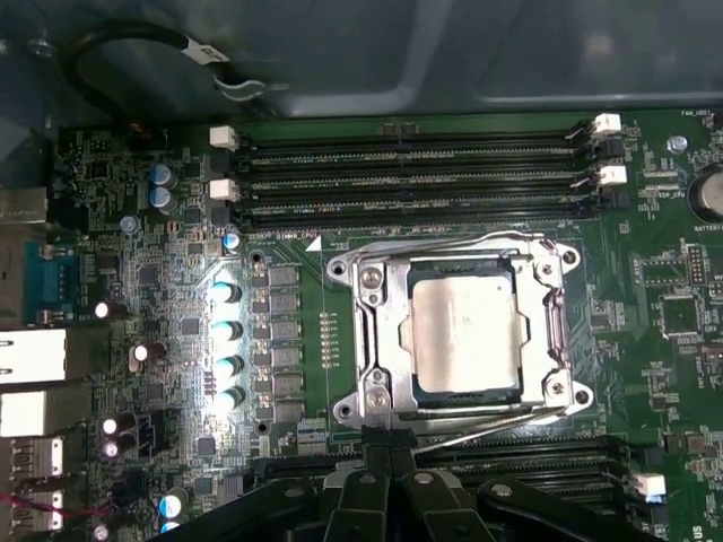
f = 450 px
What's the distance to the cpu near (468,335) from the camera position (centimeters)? Around 17.2 cm
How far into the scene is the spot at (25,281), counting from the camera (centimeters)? Around 16.3 cm
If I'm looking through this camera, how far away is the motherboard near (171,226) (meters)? Around 0.179 m
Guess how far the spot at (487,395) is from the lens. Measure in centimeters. Around 17.4 cm
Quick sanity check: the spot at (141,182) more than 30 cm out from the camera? Nope
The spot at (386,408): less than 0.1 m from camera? Nope
